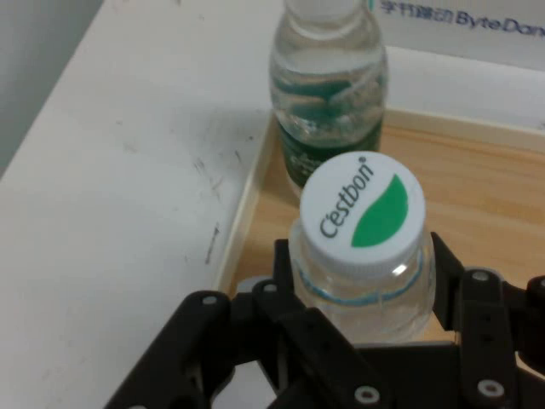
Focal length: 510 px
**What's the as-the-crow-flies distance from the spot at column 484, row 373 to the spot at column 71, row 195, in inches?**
14.3 in

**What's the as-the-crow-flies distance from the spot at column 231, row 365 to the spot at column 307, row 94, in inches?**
5.6 in

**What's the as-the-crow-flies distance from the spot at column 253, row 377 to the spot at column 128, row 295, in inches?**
4.1 in

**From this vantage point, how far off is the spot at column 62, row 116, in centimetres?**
43.4 cm

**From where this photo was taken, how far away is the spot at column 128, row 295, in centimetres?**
36.3 cm

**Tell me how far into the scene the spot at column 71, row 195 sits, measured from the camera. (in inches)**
15.8 in

